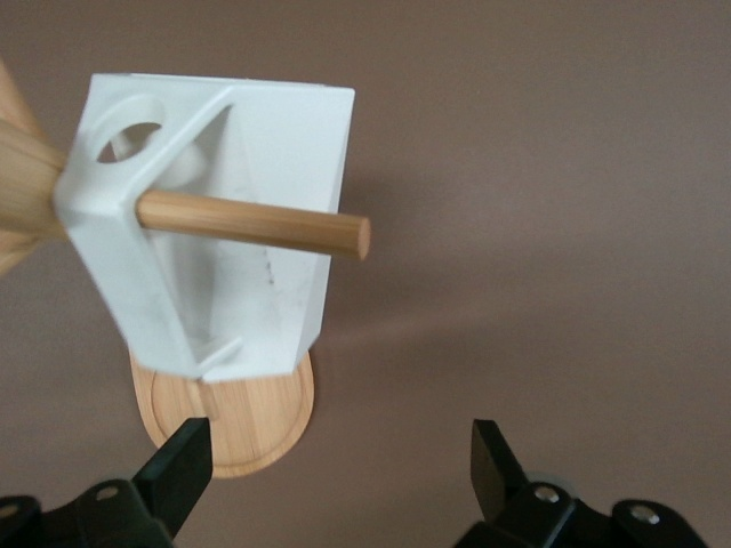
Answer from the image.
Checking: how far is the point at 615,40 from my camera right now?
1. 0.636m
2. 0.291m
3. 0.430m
3. 0.430m
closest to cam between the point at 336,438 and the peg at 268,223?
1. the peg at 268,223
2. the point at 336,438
1. the peg at 268,223
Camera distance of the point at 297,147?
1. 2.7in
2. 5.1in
2. 5.1in
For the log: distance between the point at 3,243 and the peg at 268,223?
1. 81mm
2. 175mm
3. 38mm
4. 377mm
1. 81mm
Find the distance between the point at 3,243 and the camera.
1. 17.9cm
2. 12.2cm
2. 12.2cm
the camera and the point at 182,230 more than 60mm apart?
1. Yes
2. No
1. Yes
